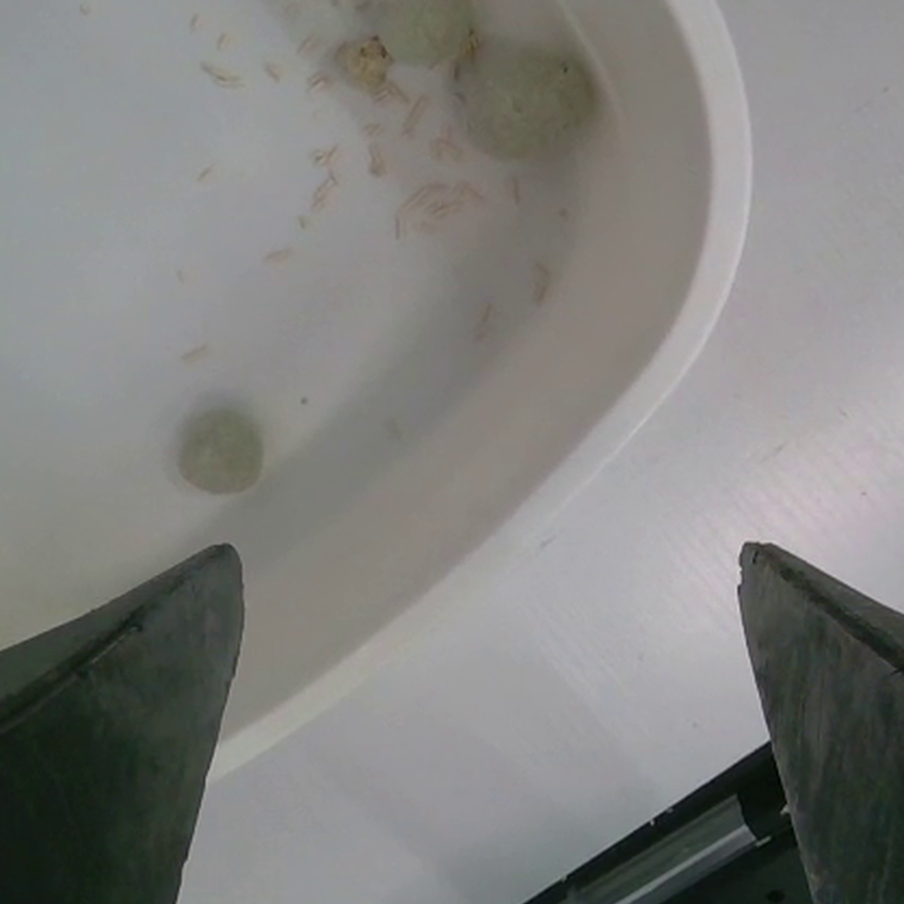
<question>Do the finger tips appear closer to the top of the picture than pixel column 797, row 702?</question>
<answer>Yes.</answer>
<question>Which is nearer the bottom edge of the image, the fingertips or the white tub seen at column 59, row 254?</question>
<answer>The fingertips.</answer>
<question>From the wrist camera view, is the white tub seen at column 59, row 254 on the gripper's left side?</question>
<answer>Yes.</answer>
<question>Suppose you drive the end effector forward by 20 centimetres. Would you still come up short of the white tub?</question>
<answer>No.</answer>
